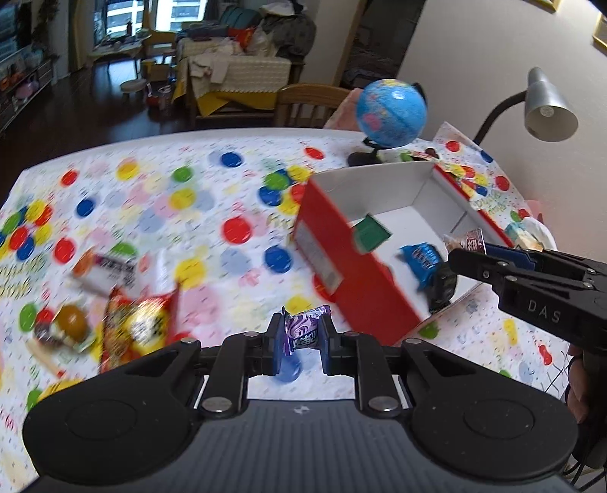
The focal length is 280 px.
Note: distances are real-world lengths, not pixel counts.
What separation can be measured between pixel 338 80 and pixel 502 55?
162.2 centimetres

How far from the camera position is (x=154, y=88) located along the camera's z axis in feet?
6.755

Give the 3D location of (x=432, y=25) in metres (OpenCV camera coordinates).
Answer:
(0.544, -0.944, 0.794)

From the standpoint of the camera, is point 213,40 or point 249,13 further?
point 249,13

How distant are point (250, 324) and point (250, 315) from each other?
11 millimetres

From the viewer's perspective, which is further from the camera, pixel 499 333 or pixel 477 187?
pixel 477 187

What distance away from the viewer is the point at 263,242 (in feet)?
1.269

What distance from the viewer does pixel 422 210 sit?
0.505m

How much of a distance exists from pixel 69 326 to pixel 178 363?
0.817 feet

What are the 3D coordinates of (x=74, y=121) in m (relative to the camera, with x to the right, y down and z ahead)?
(-2.016, -1.173, 1.727)

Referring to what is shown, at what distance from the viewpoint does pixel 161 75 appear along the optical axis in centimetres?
218.4

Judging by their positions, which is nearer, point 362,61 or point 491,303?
point 491,303

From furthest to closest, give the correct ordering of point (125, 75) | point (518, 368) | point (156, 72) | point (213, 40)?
1. point (125, 75)
2. point (156, 72)
3. point (213, 40)
4. point (518, 368)

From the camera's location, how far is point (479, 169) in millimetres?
649

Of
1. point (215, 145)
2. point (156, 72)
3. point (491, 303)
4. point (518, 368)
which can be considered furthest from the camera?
point (156, 72)

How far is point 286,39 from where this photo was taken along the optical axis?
156.5 cm

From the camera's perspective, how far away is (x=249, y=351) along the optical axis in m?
0.096

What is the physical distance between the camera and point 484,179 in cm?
63.9

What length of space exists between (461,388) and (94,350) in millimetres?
330

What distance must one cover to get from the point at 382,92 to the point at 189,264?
0.415 metres

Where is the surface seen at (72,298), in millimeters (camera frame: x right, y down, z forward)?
(-280, 56, 263)

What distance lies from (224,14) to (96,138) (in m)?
2.784

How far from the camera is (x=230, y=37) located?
5.816ft
